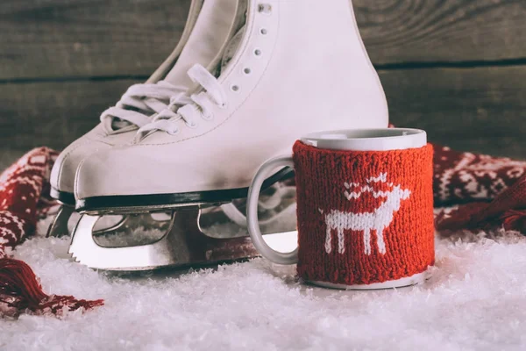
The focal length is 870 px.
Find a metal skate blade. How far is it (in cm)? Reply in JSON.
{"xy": [160, 250], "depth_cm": 60.9}
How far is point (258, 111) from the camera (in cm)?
63.8
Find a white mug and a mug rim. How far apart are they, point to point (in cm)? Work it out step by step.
White mug: pixel (348, 202), depth ≈ 54.7 cm
Mug rim: pixel (367, 139), depth ≈ 54.7 cm
Difference across the image ≈ 4.2 cm
Depth difference = 54.7 − 54.7 = 0.0 cm
Total distance = √(difference across the image² + depth difference²) = √(4.2² + 0.0²) = 4.2 cm
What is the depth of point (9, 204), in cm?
71.5
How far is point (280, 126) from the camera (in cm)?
64.4
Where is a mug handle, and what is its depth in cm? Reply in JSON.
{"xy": [254, 213], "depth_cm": 58.2}
